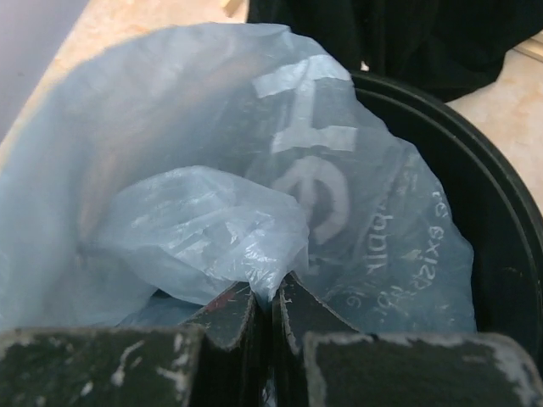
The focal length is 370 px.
Question: Compute the depth of the bag located at (200, 212) in camera coordinates. Give it in centimetres. Leave out the unit.
Answer: 11.8

Question: How much is the distance from the bag located at (200, 212) to the point at (391, 215) (centimetres)? Leave out the unit.
Answer: 7.9

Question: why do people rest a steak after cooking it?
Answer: resting helps the meat hold onto its juices when you cut it.

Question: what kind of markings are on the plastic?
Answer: it has white printed lettering and symbols on it.

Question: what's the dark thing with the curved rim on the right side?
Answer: it looks like a round black bin or bucket.

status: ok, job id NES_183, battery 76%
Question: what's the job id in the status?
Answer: NES_183

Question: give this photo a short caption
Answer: gripper pinching a translucent plastic bag

